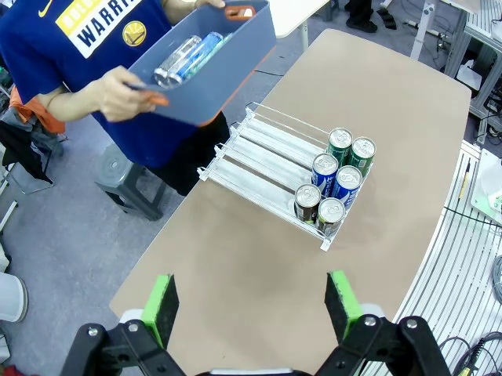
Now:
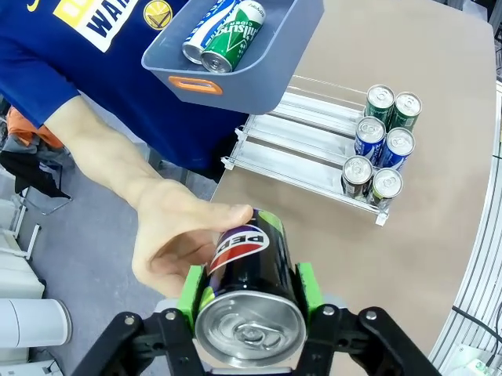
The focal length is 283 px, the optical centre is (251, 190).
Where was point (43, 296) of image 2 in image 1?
[6, 271]
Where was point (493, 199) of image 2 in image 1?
[442, 248]
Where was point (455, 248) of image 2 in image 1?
[392, 282]
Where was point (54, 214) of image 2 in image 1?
[34, 195]
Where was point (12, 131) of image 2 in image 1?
[13, 105]
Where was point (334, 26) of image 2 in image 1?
[322, 72]
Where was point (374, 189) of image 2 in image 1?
[319, 214]
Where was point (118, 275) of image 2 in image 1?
[82, 266]
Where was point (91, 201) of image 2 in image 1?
[71, 191]
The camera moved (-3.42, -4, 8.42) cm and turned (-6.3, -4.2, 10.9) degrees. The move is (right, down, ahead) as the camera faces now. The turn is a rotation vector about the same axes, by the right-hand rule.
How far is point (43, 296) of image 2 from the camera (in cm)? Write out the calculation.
Match in image 1: (6, 271)
Lens distortion: too large to triangulate
Estimated depth ≈ 187.6 cm
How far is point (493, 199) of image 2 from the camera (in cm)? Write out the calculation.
Match in image 1: (442, 248)
Lens distortion: too large to triangulate
Estimated depth ≈ 56.8 cm
